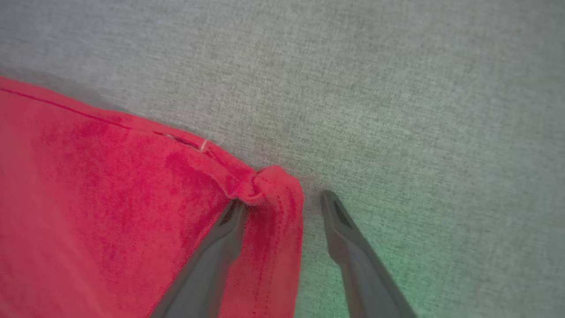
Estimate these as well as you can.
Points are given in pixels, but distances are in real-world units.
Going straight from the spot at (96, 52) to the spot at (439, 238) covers 19 cm.
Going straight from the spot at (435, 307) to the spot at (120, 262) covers 14 cm.
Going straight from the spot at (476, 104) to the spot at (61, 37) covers 21 cm.
